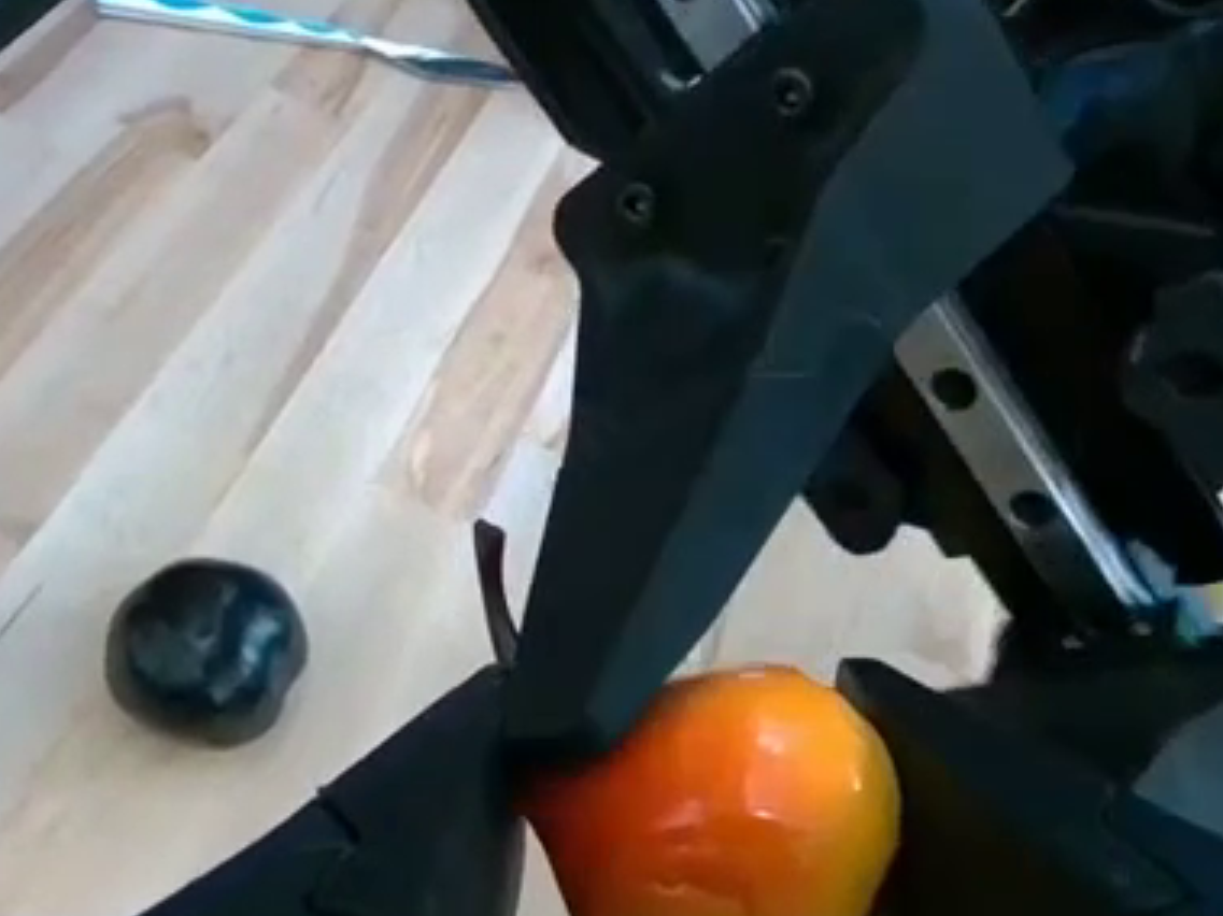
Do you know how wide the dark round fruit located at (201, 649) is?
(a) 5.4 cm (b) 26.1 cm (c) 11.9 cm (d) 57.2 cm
(a)
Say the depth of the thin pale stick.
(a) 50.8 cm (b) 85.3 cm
(a)
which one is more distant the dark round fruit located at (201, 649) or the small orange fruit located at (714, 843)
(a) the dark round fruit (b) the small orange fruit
(a)
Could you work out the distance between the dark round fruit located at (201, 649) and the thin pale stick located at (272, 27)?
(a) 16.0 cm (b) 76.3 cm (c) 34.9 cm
(c)
